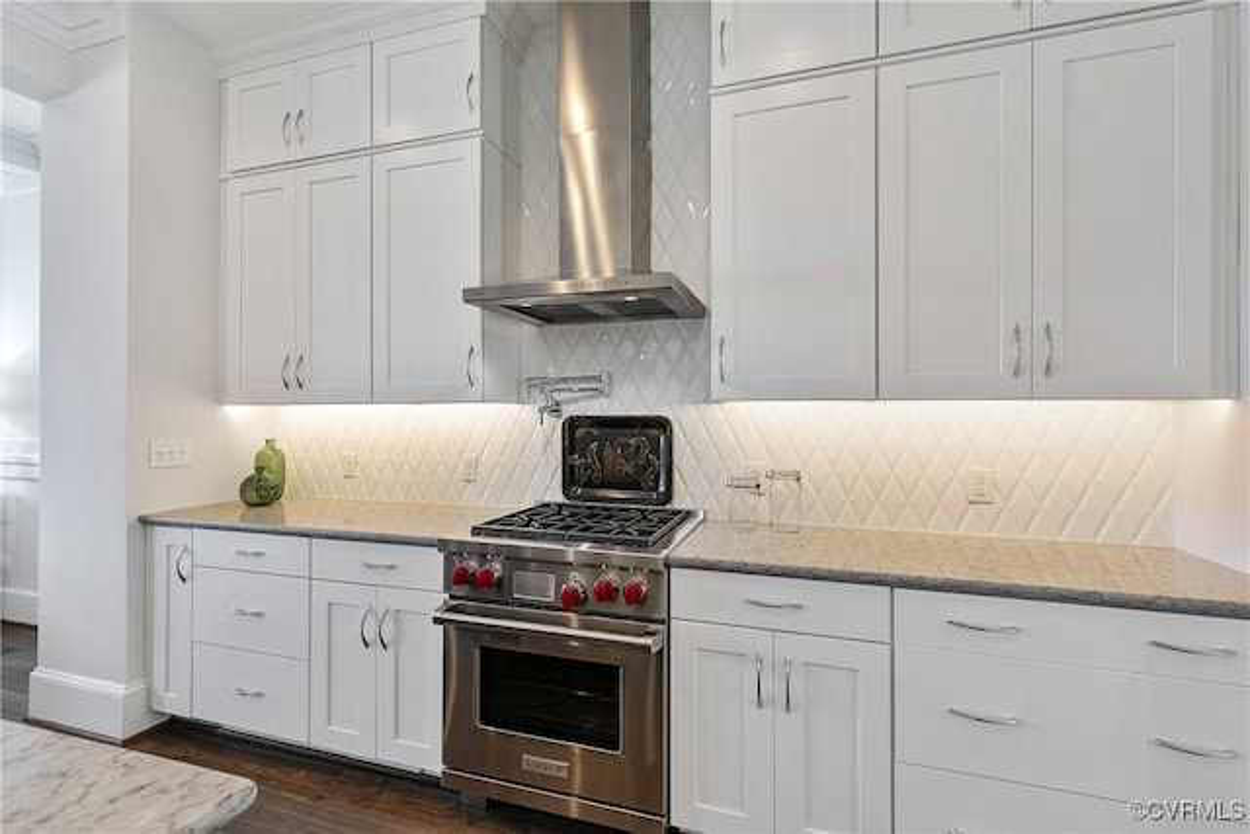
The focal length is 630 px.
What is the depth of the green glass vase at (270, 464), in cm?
295.1
